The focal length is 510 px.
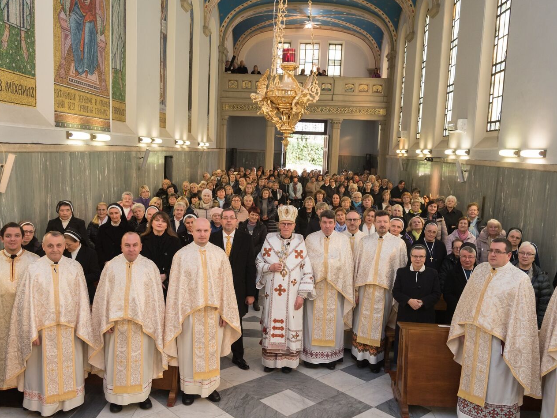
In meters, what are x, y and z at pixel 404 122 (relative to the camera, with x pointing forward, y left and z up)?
(21.10, -5.18, 3.53)

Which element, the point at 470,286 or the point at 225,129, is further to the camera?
the point at 225,129

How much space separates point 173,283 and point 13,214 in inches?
127

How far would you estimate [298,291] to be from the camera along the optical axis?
5754mm

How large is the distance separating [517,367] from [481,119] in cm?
880

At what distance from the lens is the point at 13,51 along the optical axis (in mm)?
6946

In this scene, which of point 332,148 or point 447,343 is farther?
point 332,148

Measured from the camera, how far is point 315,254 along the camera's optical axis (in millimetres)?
6046

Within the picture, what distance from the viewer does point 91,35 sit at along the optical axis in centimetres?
949

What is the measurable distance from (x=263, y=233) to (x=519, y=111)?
540 centimetres

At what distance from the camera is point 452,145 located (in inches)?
537

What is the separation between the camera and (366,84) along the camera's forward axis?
24.6 metres

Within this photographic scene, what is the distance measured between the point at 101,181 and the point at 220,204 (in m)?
2.40

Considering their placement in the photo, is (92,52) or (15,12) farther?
(92,52)

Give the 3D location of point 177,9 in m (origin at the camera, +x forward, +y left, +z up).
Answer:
(15.73, 3.10, 6.11)

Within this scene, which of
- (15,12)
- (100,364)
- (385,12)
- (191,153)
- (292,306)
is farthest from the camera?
(385,12)

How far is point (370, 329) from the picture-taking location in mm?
6004

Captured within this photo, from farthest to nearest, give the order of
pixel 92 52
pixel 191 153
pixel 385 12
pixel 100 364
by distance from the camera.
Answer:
pixel 385 12 → pixel 191 153 → pixel 92 52 → pixel 100 364

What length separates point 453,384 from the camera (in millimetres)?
4934

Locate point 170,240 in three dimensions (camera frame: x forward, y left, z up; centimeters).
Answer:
(606, 129, -38)

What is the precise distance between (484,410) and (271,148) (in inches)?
830

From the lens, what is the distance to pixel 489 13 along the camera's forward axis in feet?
38.3

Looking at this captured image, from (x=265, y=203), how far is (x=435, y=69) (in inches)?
360
